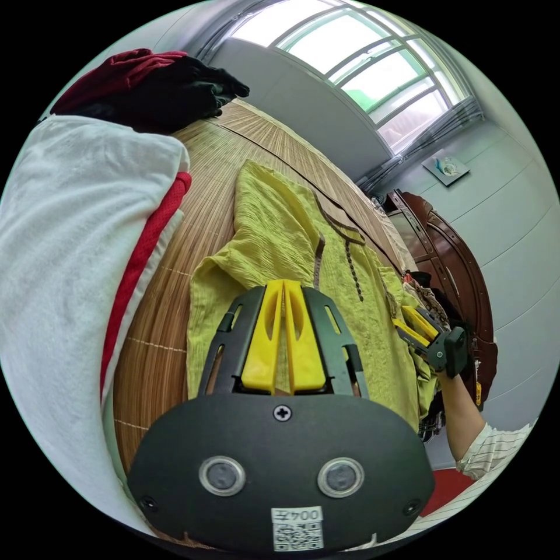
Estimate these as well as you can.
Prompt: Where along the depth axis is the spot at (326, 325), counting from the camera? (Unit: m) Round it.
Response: Approximately 0.09 metres

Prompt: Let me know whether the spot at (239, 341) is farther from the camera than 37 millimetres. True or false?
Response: True

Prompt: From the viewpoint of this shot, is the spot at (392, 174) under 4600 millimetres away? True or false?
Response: True

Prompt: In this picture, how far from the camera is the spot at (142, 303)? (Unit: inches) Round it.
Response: Approximately 5 inches

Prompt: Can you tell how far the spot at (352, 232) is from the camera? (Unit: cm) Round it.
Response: Approximately 51 centimetres

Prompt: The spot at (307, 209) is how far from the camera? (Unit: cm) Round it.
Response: Approximately 41 centimetres

